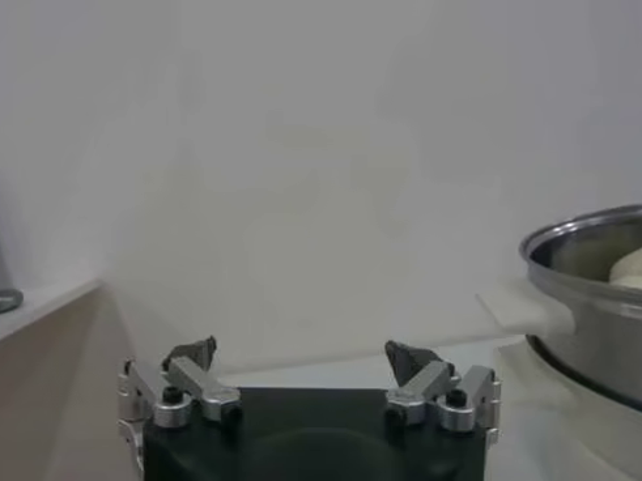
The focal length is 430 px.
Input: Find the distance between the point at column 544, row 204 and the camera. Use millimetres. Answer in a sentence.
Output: From where the picture was taken, the point at column 544, row 204 is about 647 mm away.
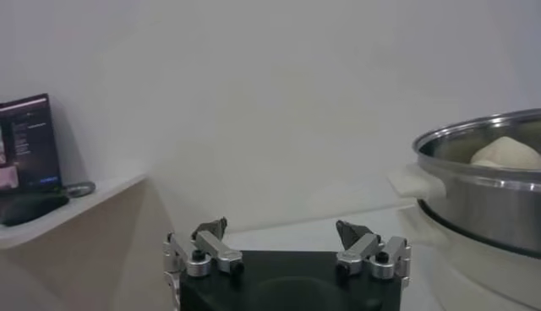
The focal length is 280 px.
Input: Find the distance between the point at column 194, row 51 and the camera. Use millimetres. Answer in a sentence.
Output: From where the picture was taken, the point at column 194, row 51 is about 667 mm away.
